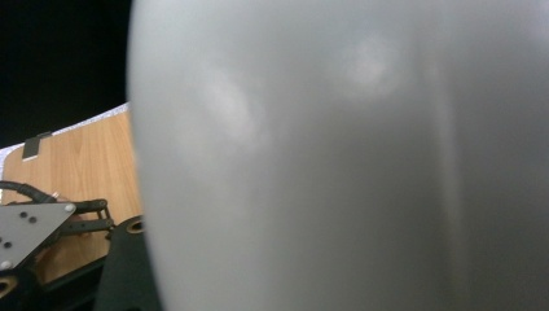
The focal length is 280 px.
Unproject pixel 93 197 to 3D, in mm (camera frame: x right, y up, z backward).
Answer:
(-243, -57, -377)

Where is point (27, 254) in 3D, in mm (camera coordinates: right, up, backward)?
(-189, -76, -215)

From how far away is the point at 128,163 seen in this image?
414 millimetres

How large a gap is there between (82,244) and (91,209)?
0.245 ft

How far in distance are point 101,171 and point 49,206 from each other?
19.0 centimetres

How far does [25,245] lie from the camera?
0.702 feet

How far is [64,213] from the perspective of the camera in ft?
0.781

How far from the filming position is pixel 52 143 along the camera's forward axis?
1.479 ft

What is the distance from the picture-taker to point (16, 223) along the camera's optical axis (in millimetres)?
211

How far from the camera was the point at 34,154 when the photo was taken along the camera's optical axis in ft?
1.426

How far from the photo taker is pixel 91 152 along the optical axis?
433 mm

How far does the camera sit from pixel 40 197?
0.235 metres

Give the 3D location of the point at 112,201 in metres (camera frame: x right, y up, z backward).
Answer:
(-0.215, -0.061, -0.371)

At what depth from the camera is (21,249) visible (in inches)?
8.35

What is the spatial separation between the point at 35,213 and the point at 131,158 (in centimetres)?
20.4

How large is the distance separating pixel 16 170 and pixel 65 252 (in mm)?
188

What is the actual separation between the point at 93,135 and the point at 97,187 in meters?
0.117
